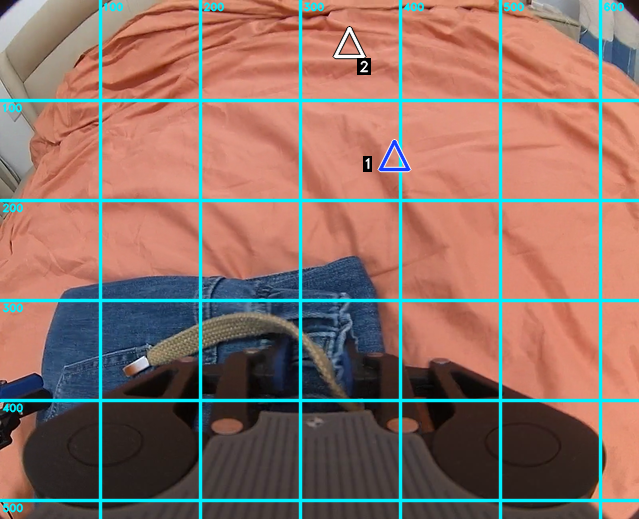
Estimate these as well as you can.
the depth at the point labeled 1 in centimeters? 22.0 centimetres.
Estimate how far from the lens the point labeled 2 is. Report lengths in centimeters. It's about 34.9 centimetres away.
